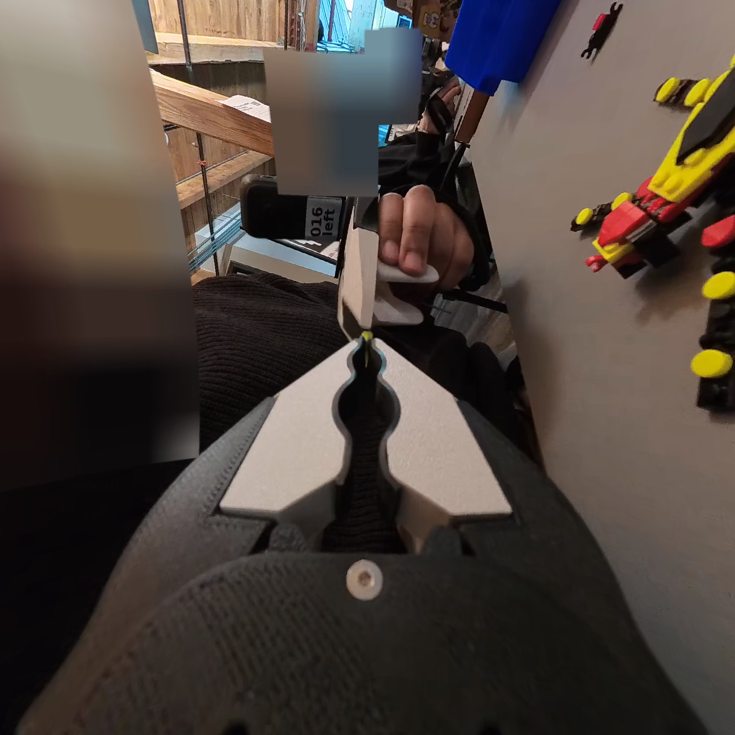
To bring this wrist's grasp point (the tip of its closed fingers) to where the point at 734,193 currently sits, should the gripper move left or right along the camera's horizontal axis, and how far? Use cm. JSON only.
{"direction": "right", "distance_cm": 11.3}

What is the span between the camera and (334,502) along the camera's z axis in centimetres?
7.1

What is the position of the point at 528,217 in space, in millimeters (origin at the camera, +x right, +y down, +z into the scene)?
(134, -125, 257)

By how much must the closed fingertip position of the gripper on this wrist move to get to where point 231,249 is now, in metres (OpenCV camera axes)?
(-1.820, -1.570, 3.983)

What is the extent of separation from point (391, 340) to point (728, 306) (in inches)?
10.44

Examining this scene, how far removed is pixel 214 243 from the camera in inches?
151.03

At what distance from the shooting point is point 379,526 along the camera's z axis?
0.198m

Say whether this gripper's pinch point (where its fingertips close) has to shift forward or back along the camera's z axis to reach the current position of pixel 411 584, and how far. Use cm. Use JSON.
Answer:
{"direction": "back", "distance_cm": 10.3}

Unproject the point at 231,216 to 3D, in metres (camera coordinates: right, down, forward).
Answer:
(-1.940, -2.153, 4.407)

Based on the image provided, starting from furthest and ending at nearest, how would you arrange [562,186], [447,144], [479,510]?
[447,144], [562,186], [479,510]

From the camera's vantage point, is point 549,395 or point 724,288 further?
point 549,395

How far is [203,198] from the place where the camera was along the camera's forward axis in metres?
3.967

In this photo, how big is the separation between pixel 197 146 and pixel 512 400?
15.615 feet

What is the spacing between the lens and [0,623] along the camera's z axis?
0.148 meters

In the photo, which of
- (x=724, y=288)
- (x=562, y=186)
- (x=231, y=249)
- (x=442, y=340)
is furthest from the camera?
(x=231, y=249)

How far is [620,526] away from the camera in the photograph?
106mm

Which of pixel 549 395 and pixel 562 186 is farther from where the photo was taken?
pixel 562 186

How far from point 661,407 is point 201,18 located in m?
5.251

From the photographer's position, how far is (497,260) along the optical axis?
0.296 meters

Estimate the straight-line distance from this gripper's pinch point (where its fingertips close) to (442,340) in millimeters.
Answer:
179

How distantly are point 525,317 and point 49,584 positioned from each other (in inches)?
12.41

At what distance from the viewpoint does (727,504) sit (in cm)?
8.0

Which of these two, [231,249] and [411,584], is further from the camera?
[231,249]

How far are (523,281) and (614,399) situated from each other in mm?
135

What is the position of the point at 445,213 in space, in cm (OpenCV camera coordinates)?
(5.8, -11.4, 22.8)

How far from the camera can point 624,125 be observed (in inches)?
6.65

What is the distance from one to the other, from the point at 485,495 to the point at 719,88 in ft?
0.458
